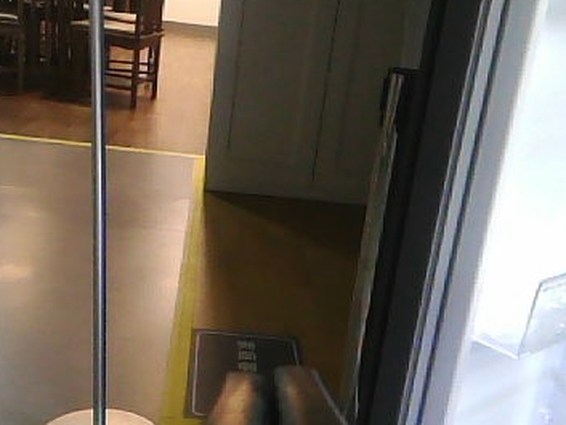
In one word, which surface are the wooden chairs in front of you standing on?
Floor
please estimate depth for the metal stand seen at (100, 273)
Answer in m.
1.48
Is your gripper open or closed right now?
Your gripper looks slightly open, with a narrow dark gap between its blurry fingertips.
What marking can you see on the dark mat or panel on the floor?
Pale lettering and a thin light border
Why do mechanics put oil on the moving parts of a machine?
Oil reduces friction, so the parts move smoothly and wear out more slowly.
